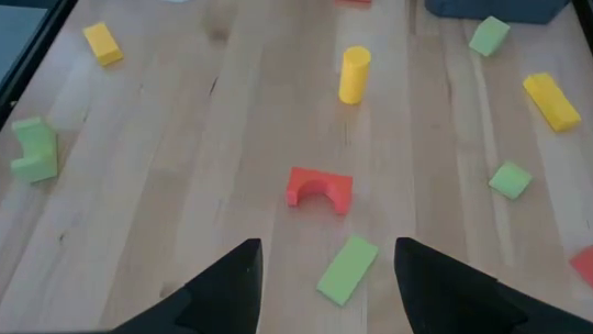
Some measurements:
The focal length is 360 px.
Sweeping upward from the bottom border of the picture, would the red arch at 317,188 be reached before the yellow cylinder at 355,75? yes
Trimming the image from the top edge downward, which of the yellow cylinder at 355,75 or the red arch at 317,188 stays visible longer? the red arch
